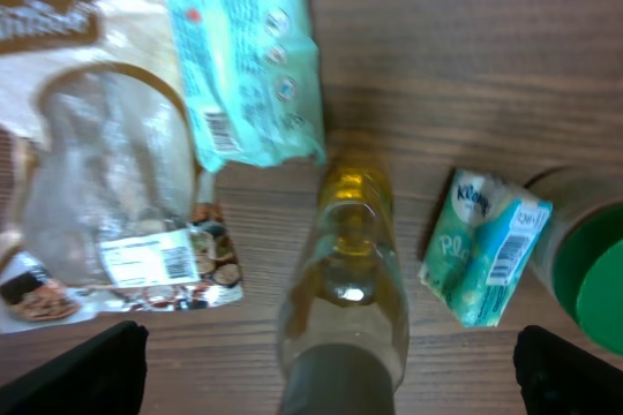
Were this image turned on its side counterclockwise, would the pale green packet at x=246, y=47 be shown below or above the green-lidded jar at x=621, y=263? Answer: below
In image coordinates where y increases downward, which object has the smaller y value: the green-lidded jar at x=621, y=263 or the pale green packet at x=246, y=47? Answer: the pale green packet
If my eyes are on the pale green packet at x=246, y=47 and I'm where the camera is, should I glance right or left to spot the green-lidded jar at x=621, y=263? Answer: right
